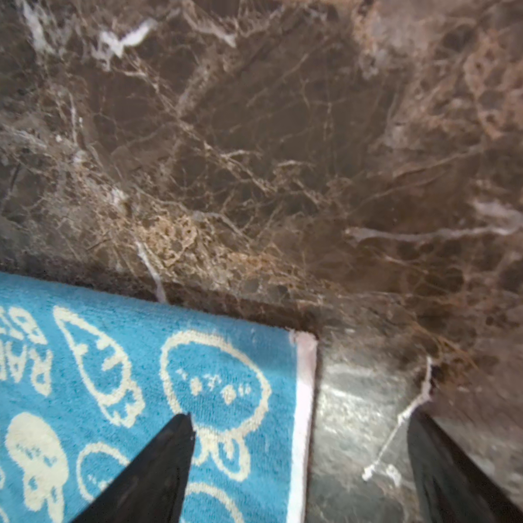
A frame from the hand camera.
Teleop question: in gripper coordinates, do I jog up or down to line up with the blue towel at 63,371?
Down
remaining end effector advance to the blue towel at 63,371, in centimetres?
About 4.5cm
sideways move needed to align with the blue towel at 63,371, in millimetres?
Left: 114mm
